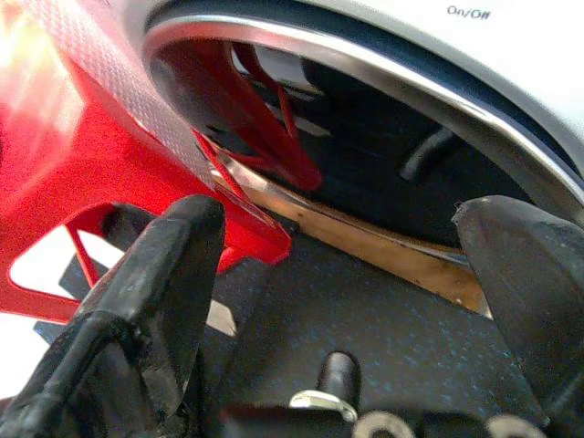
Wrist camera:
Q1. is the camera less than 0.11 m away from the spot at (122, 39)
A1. no

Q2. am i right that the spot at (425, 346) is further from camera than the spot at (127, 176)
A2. yes

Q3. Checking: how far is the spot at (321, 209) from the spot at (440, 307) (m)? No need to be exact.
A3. Somewhere around 0.26 m.

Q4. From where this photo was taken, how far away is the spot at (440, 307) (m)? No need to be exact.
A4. Roughly 0.60 m.

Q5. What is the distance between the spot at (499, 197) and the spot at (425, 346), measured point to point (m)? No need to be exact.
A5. roughly 0.57 m

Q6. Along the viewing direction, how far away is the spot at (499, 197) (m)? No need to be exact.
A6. Close to 0.09 m.

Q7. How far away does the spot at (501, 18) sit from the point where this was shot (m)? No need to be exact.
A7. About 0.13 m from the camera.

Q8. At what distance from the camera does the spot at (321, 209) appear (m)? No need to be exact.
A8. It's roughly 0.66 m from the lens.

